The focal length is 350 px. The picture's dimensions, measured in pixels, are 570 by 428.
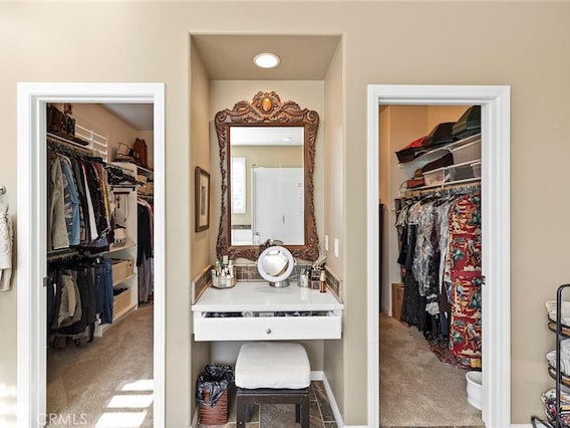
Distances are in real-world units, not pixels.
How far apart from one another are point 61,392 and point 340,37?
3.06 metres

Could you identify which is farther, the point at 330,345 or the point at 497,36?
the point at 330,345

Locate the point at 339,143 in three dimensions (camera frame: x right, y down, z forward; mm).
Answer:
(335, -434, 2144)

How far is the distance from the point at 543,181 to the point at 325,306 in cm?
146

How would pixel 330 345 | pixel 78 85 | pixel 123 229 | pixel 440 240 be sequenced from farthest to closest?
1. pixel 123 229
2. pixel 440 240
3. pixel 330 345
4. pixel 78 85

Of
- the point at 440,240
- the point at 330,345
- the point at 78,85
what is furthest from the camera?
the point at 440,240

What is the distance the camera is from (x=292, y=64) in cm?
238

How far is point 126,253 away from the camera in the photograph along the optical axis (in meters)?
4.41

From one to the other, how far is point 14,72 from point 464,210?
3123 millimetres

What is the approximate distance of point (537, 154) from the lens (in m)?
2.04

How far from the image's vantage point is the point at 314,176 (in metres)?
2.75

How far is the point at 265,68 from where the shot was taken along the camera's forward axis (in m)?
2.44

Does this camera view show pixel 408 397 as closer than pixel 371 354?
No

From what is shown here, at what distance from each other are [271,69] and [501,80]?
4.71 ft

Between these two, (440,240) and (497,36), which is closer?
(497,36)

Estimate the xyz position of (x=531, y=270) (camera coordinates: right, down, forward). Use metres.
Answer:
(1.43, 0.33, 2.04)

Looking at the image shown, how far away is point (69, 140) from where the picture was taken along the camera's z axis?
116 inches

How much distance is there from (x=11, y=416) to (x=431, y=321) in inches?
130

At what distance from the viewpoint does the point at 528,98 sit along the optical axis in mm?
2036

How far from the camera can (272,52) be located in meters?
2.21

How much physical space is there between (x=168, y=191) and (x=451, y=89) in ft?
5.61

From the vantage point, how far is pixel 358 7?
1.99m

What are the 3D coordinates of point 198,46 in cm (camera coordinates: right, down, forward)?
(-53, -102, 212)
